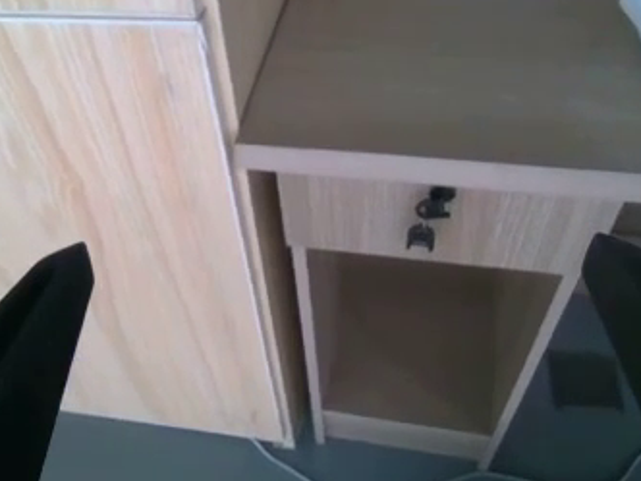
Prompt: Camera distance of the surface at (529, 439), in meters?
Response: Around 0.932 meters.

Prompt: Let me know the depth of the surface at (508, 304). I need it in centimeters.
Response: Around 83.0 centimeters.

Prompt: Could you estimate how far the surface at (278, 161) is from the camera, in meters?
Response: Around 0.471 meters.

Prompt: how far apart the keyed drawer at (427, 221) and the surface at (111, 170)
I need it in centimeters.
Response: Around 25.2 centimeters.

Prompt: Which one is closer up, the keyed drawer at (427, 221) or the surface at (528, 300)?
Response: The keyed drawer at (427, 221).

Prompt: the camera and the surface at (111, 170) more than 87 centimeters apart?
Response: No.

